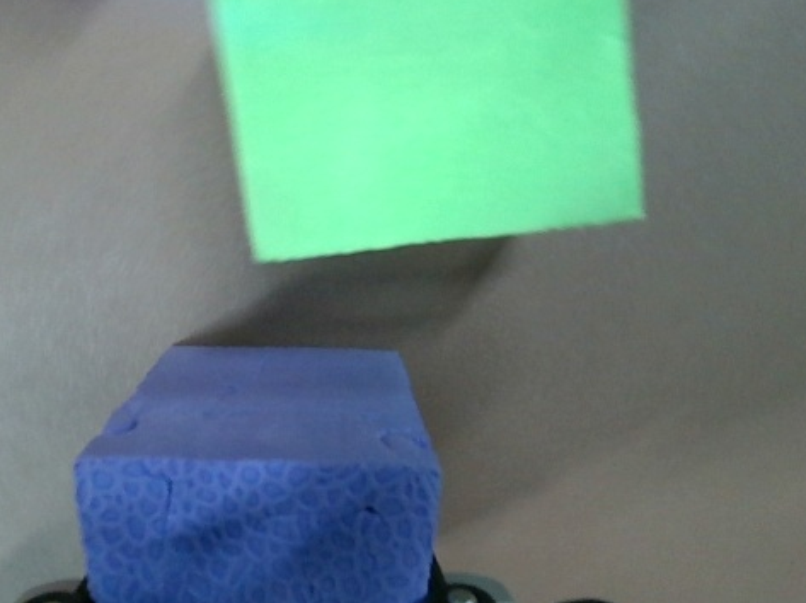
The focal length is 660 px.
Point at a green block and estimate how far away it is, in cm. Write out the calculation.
Position in the image: (425, 60)
Endpoints: (222, 72), (628, 43)
Span in the image = sqrt((628 - 222)**2 + (72 - 43)**2) = 407 px
Actual span ~ 5.9 cm
Distance from the camera = focal length * actual span / span in the image = 660 * 5.9 / 407 = 9.6 cm
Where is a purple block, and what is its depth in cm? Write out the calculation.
Position in the image: (258, 494)
Endpoints: (80, 523), (435, 523)
Span in the image = 435 - 80 = 355 px
Actual span ~ 5.6 cm
Distance from the camera = focal length * actual span / span in the image = 660 * 5.6 / 355 = 10.4 cm
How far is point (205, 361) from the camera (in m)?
0.153
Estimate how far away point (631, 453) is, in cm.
17.0
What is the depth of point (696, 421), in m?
0.168
